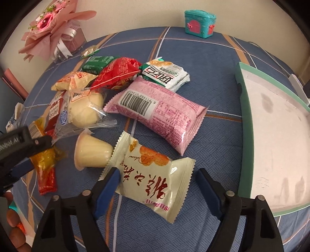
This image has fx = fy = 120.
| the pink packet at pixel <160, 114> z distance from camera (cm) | 11 |
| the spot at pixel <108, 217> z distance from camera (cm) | 10 |
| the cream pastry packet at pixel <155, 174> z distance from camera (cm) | 10 |
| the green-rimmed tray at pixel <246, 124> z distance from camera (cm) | 11 |
